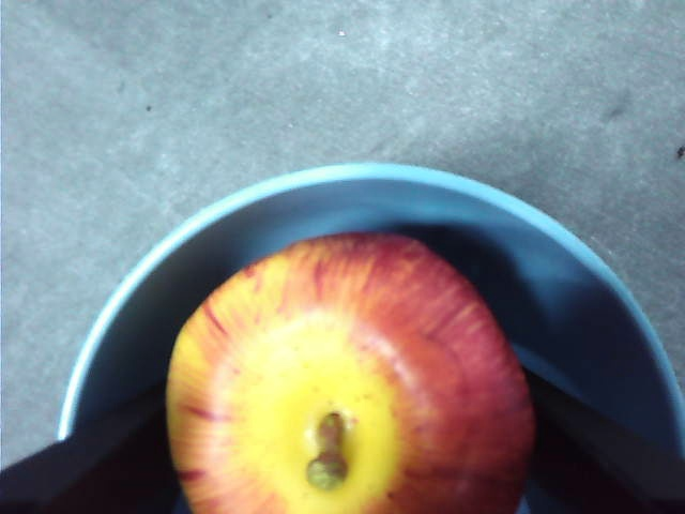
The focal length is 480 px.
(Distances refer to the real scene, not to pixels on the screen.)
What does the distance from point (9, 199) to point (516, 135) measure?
0.17 meters

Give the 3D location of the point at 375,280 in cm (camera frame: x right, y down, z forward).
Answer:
(0.4, 0.4, 8.2)

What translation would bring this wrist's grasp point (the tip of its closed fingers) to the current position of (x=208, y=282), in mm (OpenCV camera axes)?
(-34, -23, -10)

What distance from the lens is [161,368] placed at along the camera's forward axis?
112 millimetres

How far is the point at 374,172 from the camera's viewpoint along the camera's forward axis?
101mm

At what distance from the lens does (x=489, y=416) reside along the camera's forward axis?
77 mm

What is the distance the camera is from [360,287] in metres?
0.08

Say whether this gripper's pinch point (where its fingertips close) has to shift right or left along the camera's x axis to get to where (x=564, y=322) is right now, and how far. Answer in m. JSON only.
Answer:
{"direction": "right", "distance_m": 0.050}

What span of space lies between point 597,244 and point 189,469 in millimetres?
133

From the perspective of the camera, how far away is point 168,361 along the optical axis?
114 mm

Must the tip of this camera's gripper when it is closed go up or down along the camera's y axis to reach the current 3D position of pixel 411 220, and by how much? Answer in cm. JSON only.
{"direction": "up", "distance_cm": 3.9}

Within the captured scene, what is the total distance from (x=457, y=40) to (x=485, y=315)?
116 millimetres

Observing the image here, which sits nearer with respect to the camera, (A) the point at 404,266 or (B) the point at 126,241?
(A) the point at 404,266

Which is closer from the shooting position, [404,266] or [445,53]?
[404,266]

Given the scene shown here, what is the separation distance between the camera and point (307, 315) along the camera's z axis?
79 mm

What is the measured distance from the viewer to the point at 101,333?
9.5 centimetres

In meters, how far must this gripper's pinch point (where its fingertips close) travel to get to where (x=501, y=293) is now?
0.05

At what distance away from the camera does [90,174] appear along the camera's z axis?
6.40 inches

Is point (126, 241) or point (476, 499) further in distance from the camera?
point (126, 241)

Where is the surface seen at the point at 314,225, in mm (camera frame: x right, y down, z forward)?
(-9, -7, 117)

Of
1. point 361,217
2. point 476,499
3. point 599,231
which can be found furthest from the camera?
point 599,231

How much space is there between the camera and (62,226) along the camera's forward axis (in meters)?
0.16

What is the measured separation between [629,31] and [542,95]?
0.123ft

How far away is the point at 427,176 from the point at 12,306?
0.467 feet

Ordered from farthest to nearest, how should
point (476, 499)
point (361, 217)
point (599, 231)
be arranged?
point (599, 231) → point (361, 217) → point (476, 499)

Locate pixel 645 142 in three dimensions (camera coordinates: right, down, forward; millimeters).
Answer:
(95, -36, 156)

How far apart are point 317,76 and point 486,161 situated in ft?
0.21
